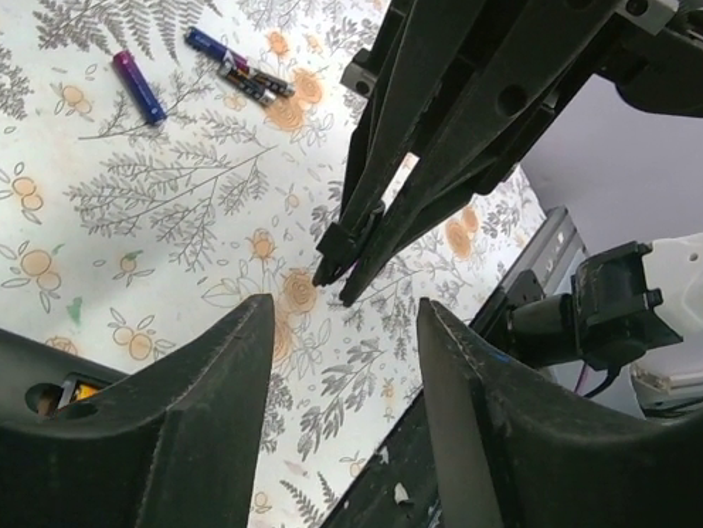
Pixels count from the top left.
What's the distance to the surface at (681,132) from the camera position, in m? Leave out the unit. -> 0.647
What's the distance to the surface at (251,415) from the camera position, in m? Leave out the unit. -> 0.121
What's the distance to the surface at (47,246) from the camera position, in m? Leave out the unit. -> 0.252
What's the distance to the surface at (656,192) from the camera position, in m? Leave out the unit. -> 0.691
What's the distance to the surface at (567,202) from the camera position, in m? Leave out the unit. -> 0.754
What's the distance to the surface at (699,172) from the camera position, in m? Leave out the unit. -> 0.657
